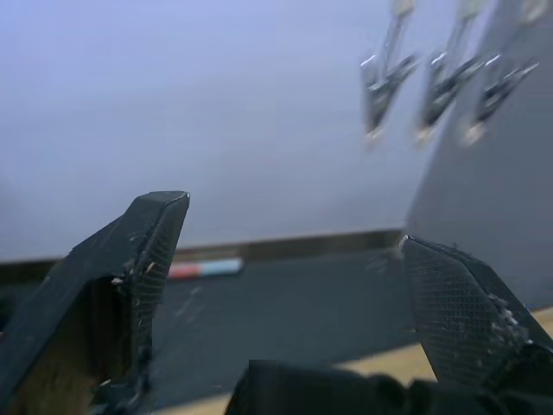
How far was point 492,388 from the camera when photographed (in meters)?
0.07

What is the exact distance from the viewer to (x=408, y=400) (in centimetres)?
5.1

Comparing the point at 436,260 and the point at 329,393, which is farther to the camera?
the point at 436,260

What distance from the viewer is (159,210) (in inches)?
3.00

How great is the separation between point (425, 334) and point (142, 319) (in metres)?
0.07

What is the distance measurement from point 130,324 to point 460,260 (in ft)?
0.24

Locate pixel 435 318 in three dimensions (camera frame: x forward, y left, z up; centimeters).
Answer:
(8.7, -4.1, -2.9)

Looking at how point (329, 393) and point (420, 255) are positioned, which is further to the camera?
point (420, 255)

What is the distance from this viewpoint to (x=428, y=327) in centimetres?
9.0

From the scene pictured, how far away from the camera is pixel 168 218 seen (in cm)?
7.8

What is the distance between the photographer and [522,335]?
61 millimetres

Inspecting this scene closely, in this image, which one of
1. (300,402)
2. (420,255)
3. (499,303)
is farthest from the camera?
(420,255)

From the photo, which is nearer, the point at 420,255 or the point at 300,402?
the point at 300,402

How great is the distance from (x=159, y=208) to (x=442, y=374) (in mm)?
78

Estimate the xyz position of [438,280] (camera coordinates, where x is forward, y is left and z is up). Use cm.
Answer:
(8.6, -4.1, -1.9)

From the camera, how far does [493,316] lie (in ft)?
0.22

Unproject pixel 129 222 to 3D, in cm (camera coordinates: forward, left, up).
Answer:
(7.2, 3.1, -0.3)

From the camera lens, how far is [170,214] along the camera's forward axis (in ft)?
0.26

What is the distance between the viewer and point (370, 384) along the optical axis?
50 millimetres

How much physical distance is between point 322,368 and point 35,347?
0.152ft

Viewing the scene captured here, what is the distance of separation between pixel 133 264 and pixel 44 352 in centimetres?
1.9

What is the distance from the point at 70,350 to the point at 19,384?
1.2cm

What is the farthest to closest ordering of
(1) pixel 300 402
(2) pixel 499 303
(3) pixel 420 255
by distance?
(3) pixel 420 255 > (2) pixel 499 303 > (1) pixel 300 402
